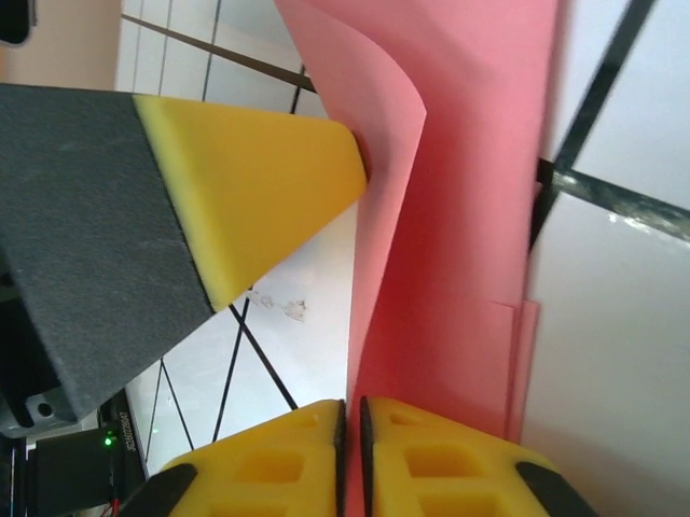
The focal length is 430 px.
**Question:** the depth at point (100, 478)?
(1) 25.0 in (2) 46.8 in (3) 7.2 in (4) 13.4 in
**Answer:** 4

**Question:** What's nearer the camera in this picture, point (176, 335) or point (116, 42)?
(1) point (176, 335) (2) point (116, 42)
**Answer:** 1

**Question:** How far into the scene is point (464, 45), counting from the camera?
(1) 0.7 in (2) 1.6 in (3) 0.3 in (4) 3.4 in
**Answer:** 4

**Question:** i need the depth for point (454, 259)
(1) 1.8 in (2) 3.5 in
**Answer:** 2

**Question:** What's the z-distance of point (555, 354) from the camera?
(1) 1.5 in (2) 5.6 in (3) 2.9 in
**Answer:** 3

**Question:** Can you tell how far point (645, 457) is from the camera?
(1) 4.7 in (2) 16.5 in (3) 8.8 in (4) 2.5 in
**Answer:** 4

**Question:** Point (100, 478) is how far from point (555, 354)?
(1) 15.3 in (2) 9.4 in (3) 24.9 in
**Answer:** 1

